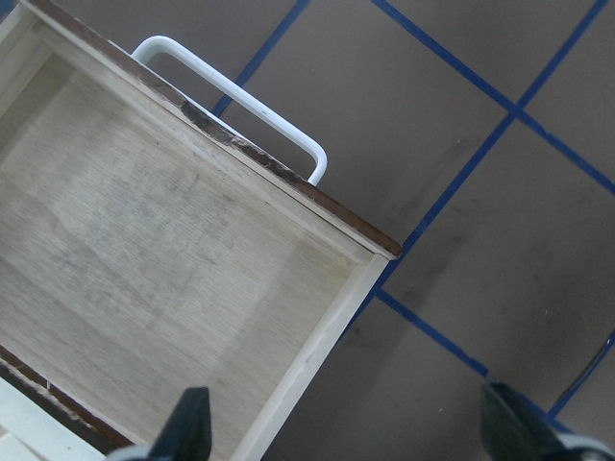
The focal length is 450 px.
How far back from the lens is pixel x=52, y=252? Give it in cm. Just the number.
34.2
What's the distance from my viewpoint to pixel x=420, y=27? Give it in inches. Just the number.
17.8
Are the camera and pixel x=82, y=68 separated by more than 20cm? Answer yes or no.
Yes.
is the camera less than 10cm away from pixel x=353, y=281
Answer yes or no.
No.
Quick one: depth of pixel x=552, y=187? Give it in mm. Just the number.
460
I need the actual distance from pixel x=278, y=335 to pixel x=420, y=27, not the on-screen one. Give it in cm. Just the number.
33.6
